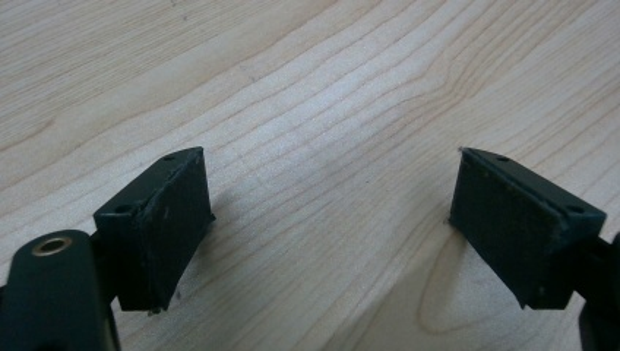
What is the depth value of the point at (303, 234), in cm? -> 10.7 cm.
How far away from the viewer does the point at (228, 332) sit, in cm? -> 9.6 cm.
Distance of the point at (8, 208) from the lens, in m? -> 0.107 m.
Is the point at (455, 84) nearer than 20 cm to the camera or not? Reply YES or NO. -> YES.
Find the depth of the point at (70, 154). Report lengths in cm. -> 11.6 cm.
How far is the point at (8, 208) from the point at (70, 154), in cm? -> 2.6 cm.
